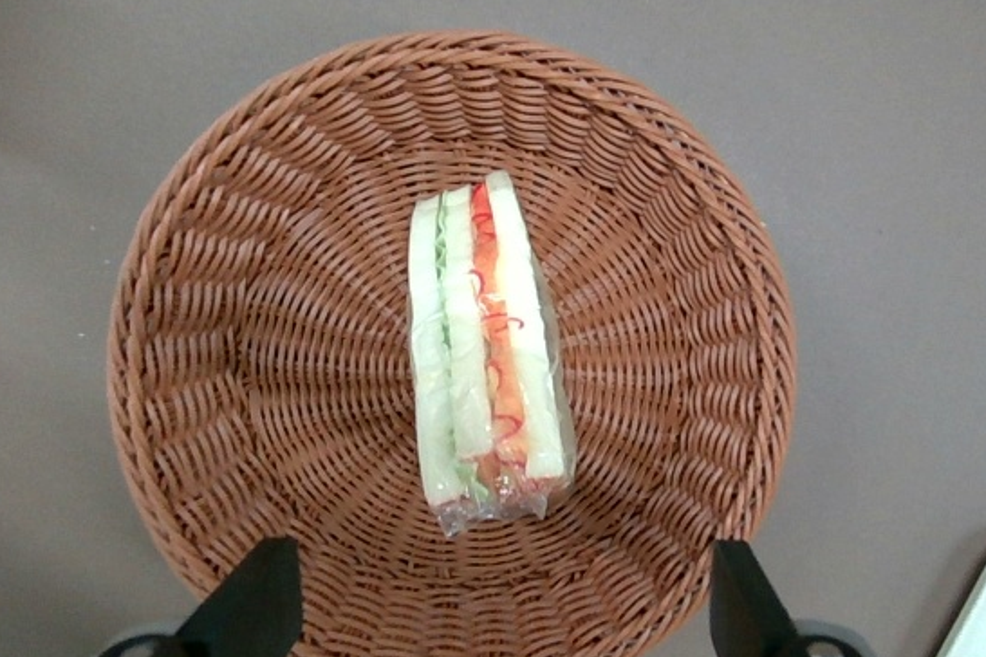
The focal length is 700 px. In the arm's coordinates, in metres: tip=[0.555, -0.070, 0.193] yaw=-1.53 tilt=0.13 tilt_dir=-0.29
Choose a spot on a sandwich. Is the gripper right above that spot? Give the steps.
Sandwich: at (488, 354)
Spot straight below the gripper: (517, 468)
Error right in the image ≈ -0.010 m
Error up in the image ≈ 0.037 m
Image right, in the arm's axes = (cos(yaw), sin(yaw)) = (cos(-1.53), sin(-1.53)) = (0.041, -0.999)
Image up, in the arm's axes = (-sin(yaw), cos(yaw)) = (0.999, 0.041)
Move = error right * image right + error up * image up = -0.010 * (0.041, -0.999) + 0.037 * (0.999, 0.041) = (0.037, 0.012) m
Target = tip + move = (0.555, -0.070) + (0.037, 0.012) = (0.592, -0.058) m
Length of the move = sqrt(0.037^2 + 0.012^2) = 0.039 m
Lined up (within 0.02 m)? 0.039 >= 0.02, so no
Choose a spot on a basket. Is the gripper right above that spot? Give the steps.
Basket: at (251, 354)
Spot straight below the gripper: (517, 468)
Error right in the image ≈ -0.128 m
Error up in the image ≈ 0.032 m
Image right, in the arm's axes = (cos(yaw), sin(yaw)) = (cos(-1.53), sin(-1.53)) = (0.041, -0.999)
Image up, in the arm's axes = (-sin(yaw), cos(yaw)) = (0.999, 0.041)
Move = error right * image right + error up * image up = -0.128 * (0.041, -0.999) + 0.032 * (0.999, 0.041) = (0.027, 0.129) m
Target = tip + move = (0.555, -0.070) + (0.027, 0.129) = (0.582, 0.059) m
Length of the move = sqrt(0.027^2 + 0.129^2) = 0.132 m
Lined up (within 0.02 m)? 0.132 >= 0.02, so no
